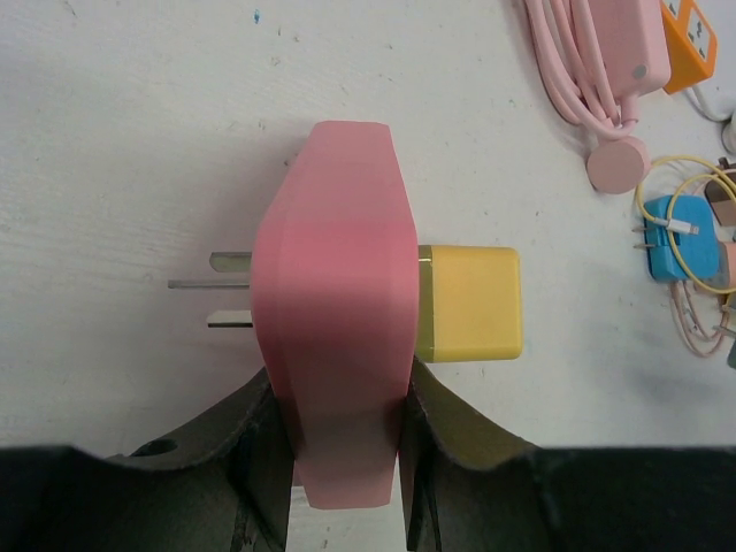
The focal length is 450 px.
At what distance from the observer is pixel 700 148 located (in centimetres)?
41.2

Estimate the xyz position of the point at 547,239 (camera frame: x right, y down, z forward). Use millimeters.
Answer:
(107, -25, 278)

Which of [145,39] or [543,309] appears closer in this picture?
[145,39]

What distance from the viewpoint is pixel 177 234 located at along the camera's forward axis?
0.164 m

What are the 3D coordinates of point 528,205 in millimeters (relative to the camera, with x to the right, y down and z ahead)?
(93, -45, 272)

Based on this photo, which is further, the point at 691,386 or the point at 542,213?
the point at 691,386

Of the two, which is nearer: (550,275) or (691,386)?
(550,275)

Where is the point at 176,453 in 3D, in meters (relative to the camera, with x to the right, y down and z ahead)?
(-0.031, 0.027, 0.070)

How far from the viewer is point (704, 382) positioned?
0.370 m

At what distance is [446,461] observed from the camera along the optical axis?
2.63 inches

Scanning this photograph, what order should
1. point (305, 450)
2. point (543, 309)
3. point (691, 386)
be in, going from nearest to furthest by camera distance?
point (305, 450) → point (543, 309) → point (691, 386)

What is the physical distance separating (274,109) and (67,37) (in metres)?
0.074

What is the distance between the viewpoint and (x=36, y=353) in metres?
0.138

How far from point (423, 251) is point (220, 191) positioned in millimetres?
83

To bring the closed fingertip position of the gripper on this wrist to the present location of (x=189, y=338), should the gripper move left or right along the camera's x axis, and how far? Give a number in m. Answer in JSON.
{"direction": "left", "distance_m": 0.060}

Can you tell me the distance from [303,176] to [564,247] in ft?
0.746

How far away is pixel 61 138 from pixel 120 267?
0.151ft

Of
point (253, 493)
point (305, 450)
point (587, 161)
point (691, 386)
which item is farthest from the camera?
point (691, 386)

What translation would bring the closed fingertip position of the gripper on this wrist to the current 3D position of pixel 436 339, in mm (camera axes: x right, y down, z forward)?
(28, -4, 1)

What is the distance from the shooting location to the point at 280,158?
18.8 cm

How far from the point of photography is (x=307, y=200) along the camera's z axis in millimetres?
92

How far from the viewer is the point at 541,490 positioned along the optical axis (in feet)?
0.131

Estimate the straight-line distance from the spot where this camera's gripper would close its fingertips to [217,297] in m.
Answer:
0.058

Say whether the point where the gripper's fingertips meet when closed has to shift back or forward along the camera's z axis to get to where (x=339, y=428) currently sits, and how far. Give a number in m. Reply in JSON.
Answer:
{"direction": "back", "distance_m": 0.042}

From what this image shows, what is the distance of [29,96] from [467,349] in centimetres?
16.6

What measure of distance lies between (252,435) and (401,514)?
0.488 ft

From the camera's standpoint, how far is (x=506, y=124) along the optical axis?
26.8cm
